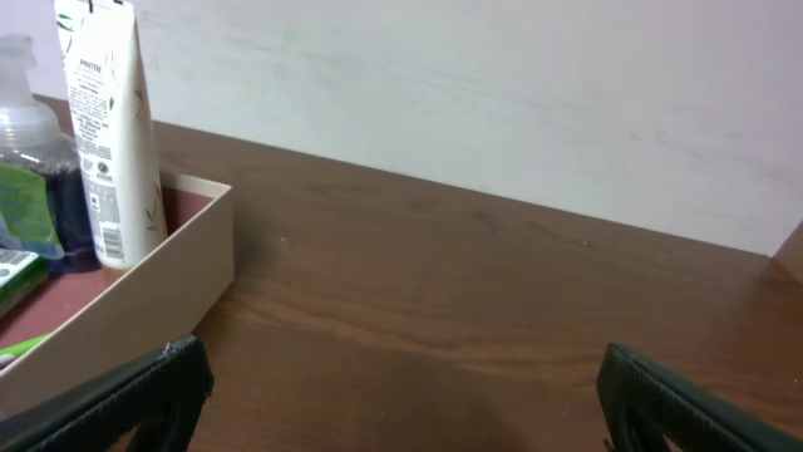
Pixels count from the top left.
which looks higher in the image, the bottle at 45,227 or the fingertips the bottle at 45,227
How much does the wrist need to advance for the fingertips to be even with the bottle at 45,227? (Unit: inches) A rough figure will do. 8 in
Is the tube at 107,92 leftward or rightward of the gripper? left
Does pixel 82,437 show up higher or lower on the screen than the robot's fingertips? lower
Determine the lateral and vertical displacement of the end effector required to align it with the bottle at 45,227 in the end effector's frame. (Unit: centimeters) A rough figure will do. 26 cm to the left / 5 cm down
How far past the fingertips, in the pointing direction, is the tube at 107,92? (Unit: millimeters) 181 mm
